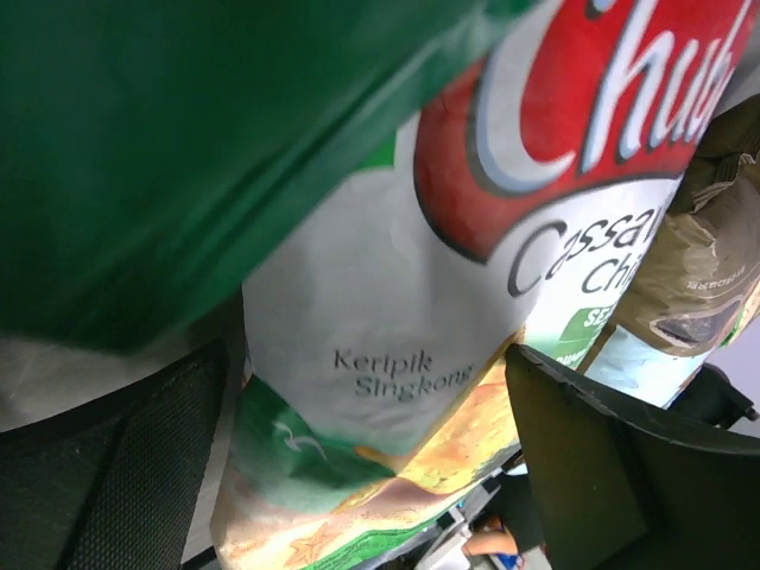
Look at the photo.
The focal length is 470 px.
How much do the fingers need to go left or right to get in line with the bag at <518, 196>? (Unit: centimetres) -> About 2.7 cm right, I think.
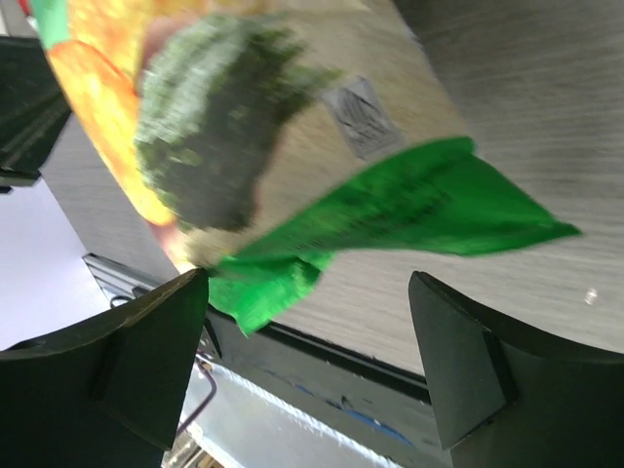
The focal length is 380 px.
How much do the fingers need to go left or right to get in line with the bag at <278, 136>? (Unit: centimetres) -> About 0.7 cm left, I think.
